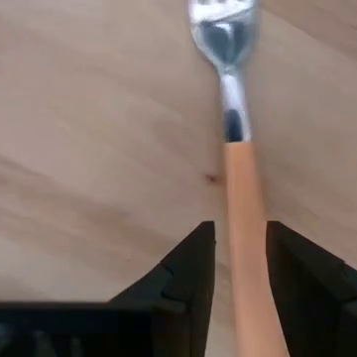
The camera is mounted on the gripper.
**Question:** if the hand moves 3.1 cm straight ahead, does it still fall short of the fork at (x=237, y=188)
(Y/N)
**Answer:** N

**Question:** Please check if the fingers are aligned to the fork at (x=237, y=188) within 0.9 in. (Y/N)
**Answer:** Y

